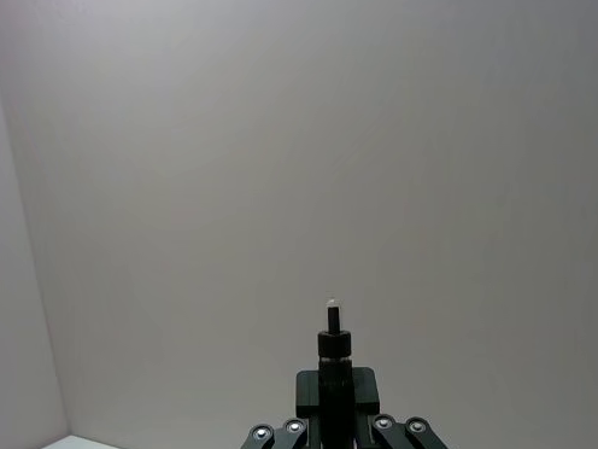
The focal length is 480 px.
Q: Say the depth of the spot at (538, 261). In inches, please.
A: 14.1 inches
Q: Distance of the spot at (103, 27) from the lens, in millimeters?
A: 634 millimeters
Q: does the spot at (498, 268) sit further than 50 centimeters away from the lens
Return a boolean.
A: False
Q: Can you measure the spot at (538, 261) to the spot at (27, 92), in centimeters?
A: 76.2 centimeters
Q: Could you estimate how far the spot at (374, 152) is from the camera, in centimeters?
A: 43.5 centimeters
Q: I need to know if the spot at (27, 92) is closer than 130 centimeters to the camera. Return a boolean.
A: True
